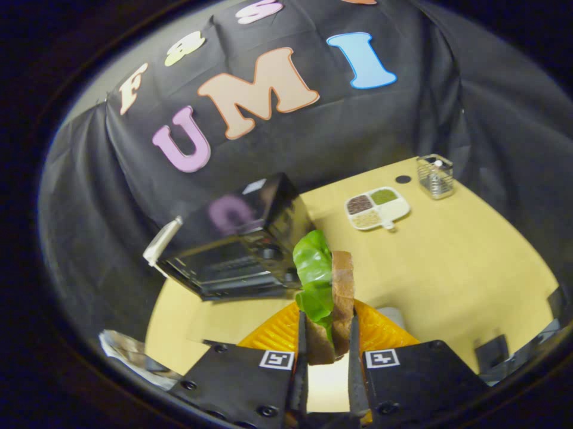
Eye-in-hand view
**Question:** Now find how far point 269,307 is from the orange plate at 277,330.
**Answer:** Roughly 318 millimeters.

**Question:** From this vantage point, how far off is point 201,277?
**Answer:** Close to 468 millimeters.

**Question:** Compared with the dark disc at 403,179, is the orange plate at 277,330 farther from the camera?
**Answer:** no

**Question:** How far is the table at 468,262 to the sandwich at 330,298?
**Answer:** I'd say 329 millimeters.

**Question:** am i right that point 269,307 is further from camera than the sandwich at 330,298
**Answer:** yes

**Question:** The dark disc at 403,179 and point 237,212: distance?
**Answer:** The distance is about 519 millimeters.

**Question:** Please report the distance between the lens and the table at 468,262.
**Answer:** The depth is 231 millimeters.

